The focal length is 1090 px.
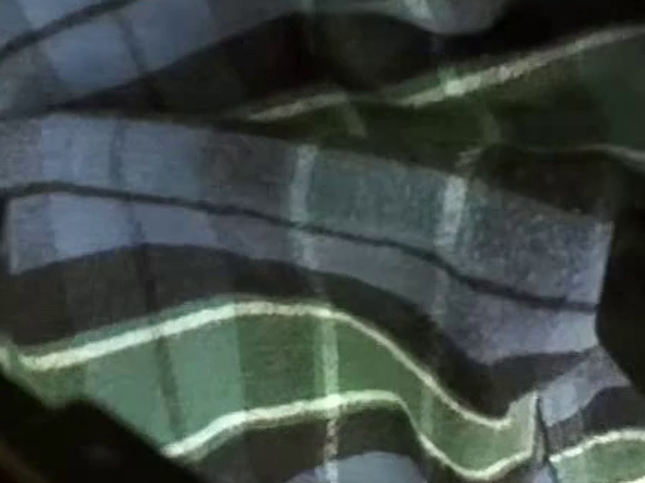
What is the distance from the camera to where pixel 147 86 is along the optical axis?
234mm

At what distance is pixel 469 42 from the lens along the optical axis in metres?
0.23

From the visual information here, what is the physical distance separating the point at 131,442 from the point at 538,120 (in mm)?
149

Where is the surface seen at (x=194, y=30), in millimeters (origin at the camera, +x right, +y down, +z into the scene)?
(-27, -45, 230)

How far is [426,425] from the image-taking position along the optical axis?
25.3cm

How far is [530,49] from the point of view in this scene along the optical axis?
221 millimetres

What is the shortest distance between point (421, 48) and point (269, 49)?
0.109 ft

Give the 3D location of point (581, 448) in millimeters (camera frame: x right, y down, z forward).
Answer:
(59, 48, 280)

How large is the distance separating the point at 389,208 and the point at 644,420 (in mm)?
95

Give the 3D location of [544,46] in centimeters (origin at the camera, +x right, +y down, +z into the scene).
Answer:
(4.2, -3.8, 22.0)

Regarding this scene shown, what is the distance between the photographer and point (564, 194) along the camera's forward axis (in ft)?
0.73

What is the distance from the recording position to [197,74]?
235 mm

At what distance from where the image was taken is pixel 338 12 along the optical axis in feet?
0.74

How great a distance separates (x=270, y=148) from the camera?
216 millimetres

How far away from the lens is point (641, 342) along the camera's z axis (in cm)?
16.3
